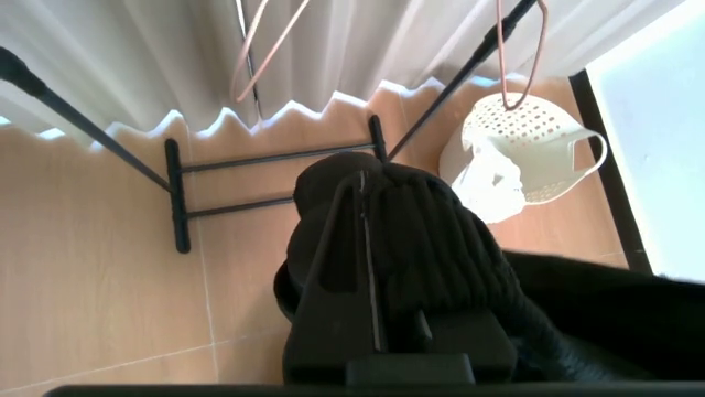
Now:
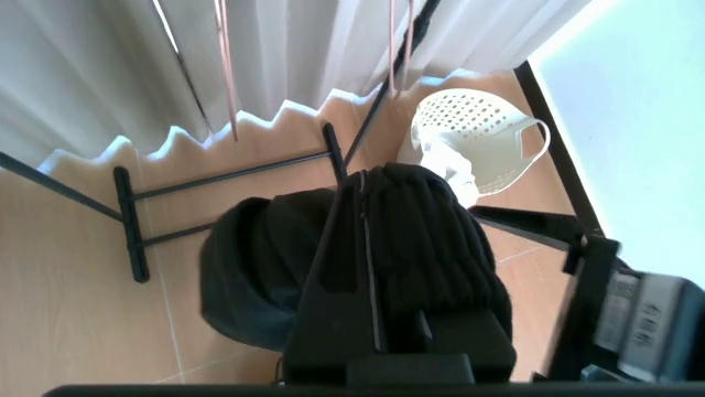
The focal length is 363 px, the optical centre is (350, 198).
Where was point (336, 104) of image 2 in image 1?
[384, 96]
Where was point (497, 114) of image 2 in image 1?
[550, 122]
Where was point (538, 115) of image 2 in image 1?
[591, 127]
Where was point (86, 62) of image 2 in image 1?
[159, 37]
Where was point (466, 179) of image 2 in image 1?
[513, 186]
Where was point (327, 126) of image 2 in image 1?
[374, 118]
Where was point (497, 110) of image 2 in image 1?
[551, 118]
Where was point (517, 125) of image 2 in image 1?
[570, 135]
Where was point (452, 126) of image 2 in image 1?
[500, 130]
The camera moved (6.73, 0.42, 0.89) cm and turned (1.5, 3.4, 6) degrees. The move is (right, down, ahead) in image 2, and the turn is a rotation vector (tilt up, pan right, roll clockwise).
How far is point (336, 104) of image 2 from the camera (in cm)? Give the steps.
In image 1: (384, 96)
Lens distortion: small
Without the rotation = (384, 96) rotated by (-1.5, -3.4, -6) degrees = (352, 105)
Shift in x = 352 - 336 = 16 px
Pixels from centre = 352 - 350 = 2 px
Depth = (focal length × move right - pixels from centre × move ahead) / shift = (363 × 6.73 - 2 × 0.89) / 16 = (2442.99 - 1.78) / 16 = 2441.21 / 16 = 152.6 cm
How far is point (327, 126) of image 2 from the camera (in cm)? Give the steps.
In image 1: (374, 118)
Lens distortion: small
Without the rotation = (374, 118) rotated by (-1.5, -3.4, -6) degrees = (344, 127)
Shift in x = 344 - 327 = 17 px
Pixels from centre = 344 - 350 = -6 px
Depth = (focal length × move right - pixels from centre × move ahead) / shift = (363 × 6.73 - (-6) × 0.89) / 17 = (2442.99 - (-5.34)) / 17 = 2448.33 / 17 = 144.0 cm
